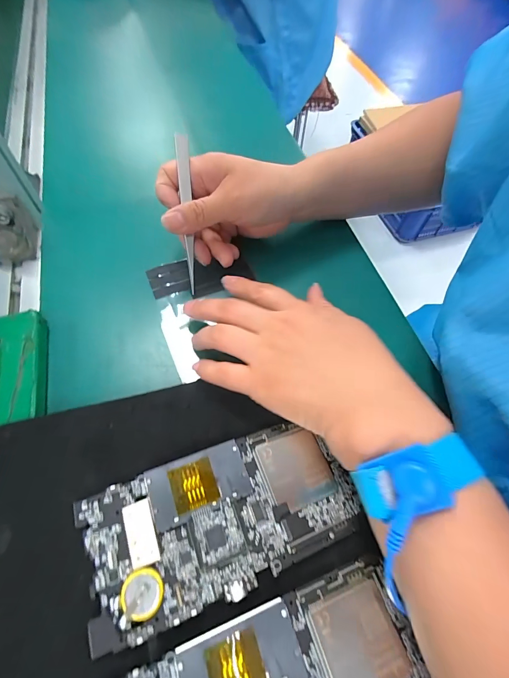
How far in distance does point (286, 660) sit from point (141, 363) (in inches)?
32.16

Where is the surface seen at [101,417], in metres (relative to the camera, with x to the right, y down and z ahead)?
(-0.100, 0.051, 0.210)

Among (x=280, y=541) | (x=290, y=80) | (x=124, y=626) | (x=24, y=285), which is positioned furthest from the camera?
(x=290, y=80)

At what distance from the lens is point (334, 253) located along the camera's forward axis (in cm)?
32.4

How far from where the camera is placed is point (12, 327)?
0.775 ft

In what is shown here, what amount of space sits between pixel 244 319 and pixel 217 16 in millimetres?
825

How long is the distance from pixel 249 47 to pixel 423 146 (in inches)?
28.77

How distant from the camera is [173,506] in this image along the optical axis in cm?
18.5

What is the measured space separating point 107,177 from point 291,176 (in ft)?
2.421

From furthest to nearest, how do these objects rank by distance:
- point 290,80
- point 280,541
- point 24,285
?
point 290,80 > point 24,285 > point 280,541

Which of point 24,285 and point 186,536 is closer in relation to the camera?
point 186,536

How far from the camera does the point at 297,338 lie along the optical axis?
0.200 meters

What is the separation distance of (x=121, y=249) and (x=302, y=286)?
2.541 ft

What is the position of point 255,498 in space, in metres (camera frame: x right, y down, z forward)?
(0.000, 0.095, 0.195)

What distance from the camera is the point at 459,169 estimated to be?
10.30 inches

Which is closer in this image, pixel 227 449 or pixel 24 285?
pixel 227 449

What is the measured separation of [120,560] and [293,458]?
0.110 metres

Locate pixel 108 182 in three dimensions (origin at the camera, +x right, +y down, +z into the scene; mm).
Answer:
(-377, -404, 822)

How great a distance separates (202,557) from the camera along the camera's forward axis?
0.177m

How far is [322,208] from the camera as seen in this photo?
29.6 cm

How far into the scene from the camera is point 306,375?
19.0 centimetres

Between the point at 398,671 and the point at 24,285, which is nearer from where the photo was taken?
the point at 398,671

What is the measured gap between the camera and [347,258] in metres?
0.321
